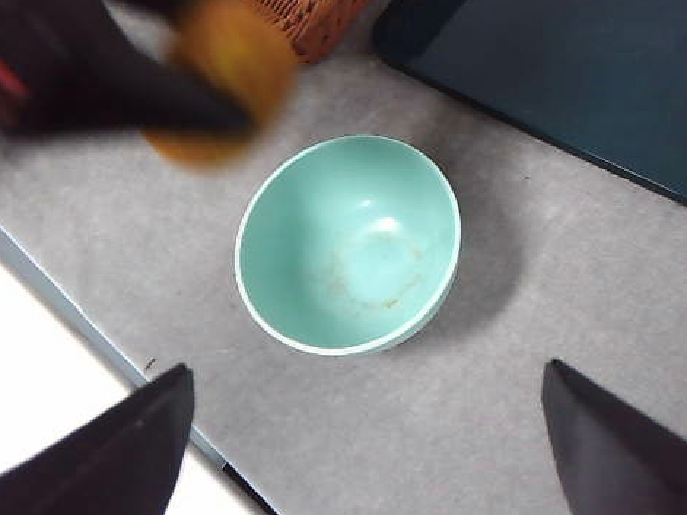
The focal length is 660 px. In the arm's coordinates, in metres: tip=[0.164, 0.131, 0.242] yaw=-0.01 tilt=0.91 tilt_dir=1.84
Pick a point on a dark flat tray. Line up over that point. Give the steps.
Dark flat tray: pixel (619, 40)
Where the gripper would land: (519, 503)
Gap right in the picture ≈ 0.084 m
Gap up in the picture ≈ 0.251 m
Picture right, in the arm's axes = (cos(yaw), sin(yaw)) = (cos(-0.01), sin(-0.01)) = (1.000, -0.010)
Picture up, in the arm's axes = (-sin(yaw), cos(yaw)) = (0.010, 1.000)
Move = gap right * picture right + gap up * picture up = 0.084 * (1.000, -0.010) + 0.251 * (0.010, 1.000) = (0.087, 0.250) m
Goal = tip + move = (0.164, 0.131) + (0.087, 0.250) = (0.251, 0.381) m
Length of the move = sqrt(0.087^2 + 0.250^2) = 0.265 m
Lined up before moving (within 0.02 m)? 0.265 >= 0.02, so no
